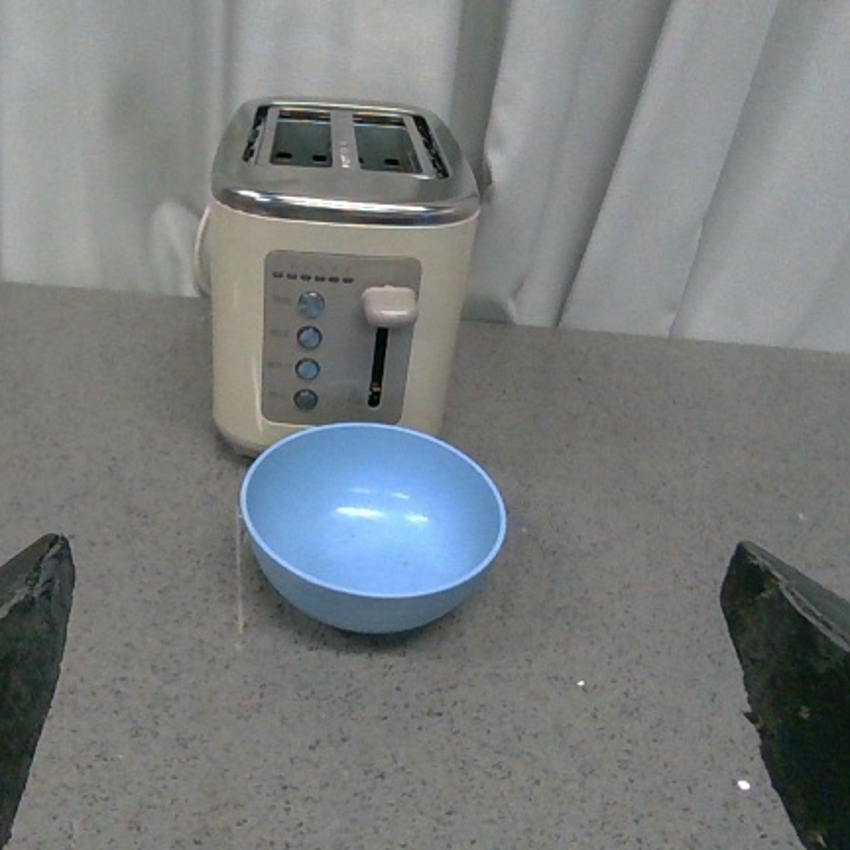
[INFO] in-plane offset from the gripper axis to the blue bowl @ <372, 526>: Right by 22 mm, then down by 217 mm.
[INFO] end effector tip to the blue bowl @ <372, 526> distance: 362 mm.
